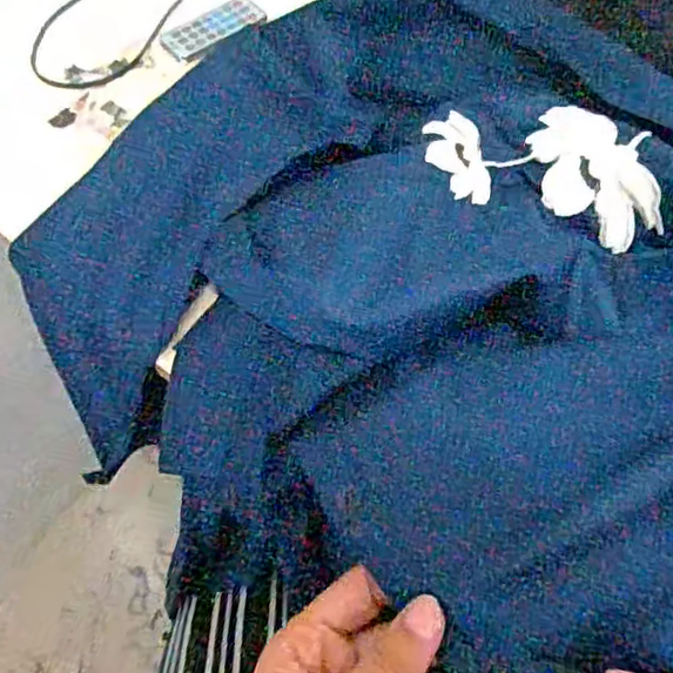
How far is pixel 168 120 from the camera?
1.551 ft

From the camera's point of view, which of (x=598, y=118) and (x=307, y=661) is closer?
(x=307, y=661)

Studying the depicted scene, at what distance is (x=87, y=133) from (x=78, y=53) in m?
0.088

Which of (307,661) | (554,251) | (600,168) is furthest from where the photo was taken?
(554,251)

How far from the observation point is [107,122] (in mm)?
530

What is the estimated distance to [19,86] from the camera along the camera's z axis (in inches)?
21.68

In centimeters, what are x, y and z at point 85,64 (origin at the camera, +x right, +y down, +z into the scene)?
(-20.0, -22.0, 56.5)

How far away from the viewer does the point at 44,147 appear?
52.6cm

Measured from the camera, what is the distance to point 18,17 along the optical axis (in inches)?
23.36

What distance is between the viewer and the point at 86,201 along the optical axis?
0.473 metres

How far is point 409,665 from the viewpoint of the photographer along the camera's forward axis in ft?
0.860

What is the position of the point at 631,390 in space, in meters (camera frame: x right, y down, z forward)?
(0.174, 0.031, 0.407)

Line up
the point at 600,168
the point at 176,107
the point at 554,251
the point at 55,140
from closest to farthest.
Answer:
the point at 600,168 → the point at 554,251 → the point at 176,107 → the point at 55,140

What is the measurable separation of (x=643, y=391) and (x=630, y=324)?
3.9 centimetres

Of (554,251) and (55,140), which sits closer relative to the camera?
(554,251)

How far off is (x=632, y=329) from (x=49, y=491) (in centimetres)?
91.1

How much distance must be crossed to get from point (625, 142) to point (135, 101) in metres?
0.365

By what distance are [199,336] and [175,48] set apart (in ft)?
0.871

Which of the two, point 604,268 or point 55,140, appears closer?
point 604,268

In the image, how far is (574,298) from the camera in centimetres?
41.3

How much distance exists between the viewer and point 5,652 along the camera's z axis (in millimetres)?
1127

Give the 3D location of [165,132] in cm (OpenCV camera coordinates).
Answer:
(-11.3, -13.8, 47.1)

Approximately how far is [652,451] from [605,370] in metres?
0.052
